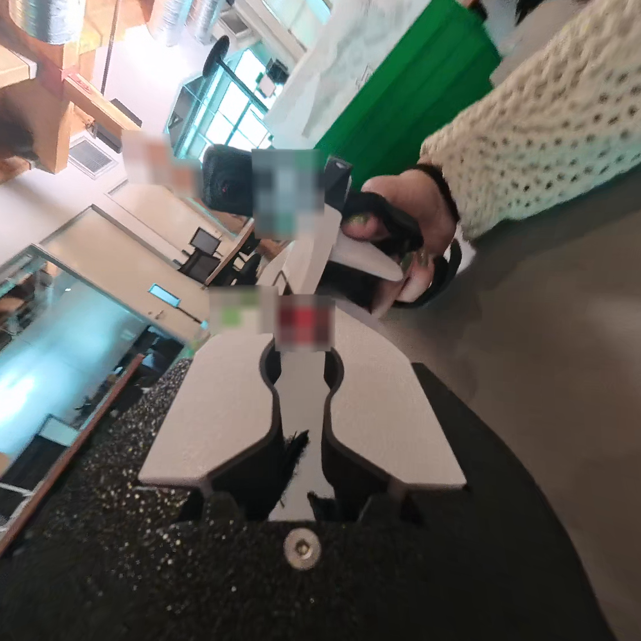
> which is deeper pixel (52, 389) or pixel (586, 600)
pixel (52, 389)
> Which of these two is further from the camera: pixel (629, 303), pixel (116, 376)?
pixel (116, 376)
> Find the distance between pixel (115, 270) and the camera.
about 3.94 metres
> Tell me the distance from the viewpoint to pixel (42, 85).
about 3.05 metres
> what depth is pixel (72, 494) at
about 0.06 metres
